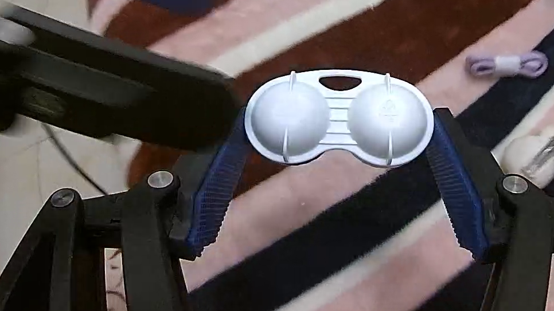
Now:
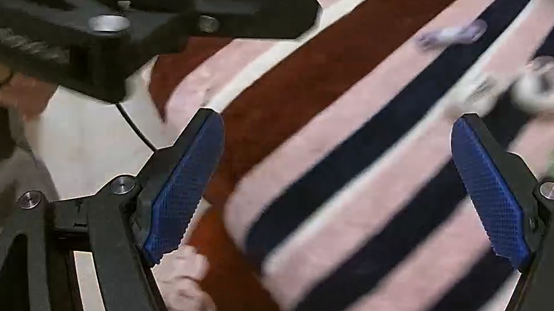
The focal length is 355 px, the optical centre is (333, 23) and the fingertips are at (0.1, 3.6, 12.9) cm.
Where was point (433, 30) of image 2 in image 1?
[485, 53]
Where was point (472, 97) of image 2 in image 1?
[538, 159]
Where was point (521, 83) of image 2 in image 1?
out of view
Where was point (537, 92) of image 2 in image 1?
out of view
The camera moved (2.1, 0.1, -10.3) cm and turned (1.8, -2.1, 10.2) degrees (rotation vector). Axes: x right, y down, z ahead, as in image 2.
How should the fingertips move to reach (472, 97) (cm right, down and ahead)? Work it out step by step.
Match in image 1: (538, 159)
Lens distortion: too large to triangulate
Depth ~ 27.6 cm
Right of the camera ~ 11.7 cm
Down from the camera ~ 6.2 cm
From the fingertips = (right, down, depth) - fingertips = (11.7, 6.2, 27.6) - (0.1, 3.6, 12.9) = (11.6, 2.6, 14.7) cm
If I closed now, would that point be between the fingertips? no
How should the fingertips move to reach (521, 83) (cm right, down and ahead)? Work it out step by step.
Match in image 1: out of view, so can't triangulate
Depth ~ 25.6 cm
Right of the camera ~ 15.3 cm
Down from the camera ~ 4.9 cm
From the fingertips = (right, down, depth) - fingertips = (15.3, 4.9, 25.6) - (0.1, 3.6, 12.9) = (15.2, 1.3, 12.7) cm
If I closed now, would that point be between the fingertips? no
